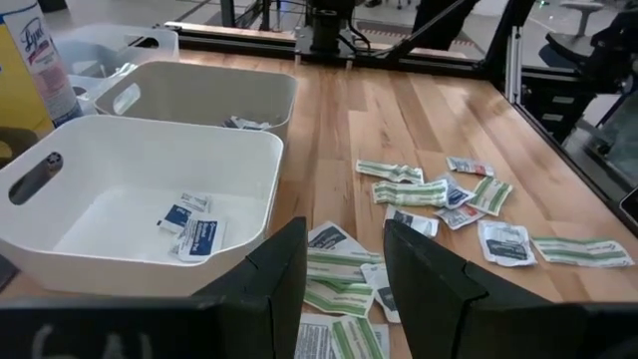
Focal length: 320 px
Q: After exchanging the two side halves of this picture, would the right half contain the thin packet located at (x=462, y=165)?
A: no
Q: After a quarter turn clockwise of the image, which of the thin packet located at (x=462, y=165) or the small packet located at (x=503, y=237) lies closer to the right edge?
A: the thin packet
